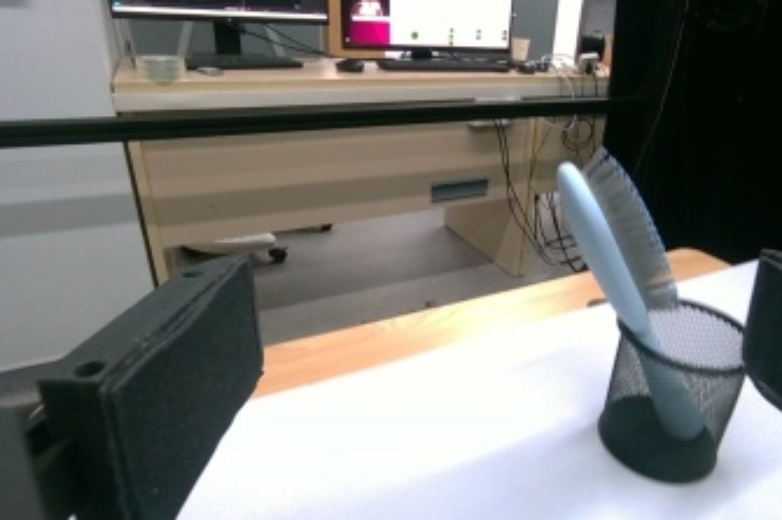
**Question:** Which lies at a shorter distance from the camera: the cup located at column 675, row 381 or the monitor located at column 426, row 8?
**Answer:** the cup

**Question:** What would a ruler say the cup located at column 675, row 381 is, lengthwise?
**Answer:** ~12.3 cm

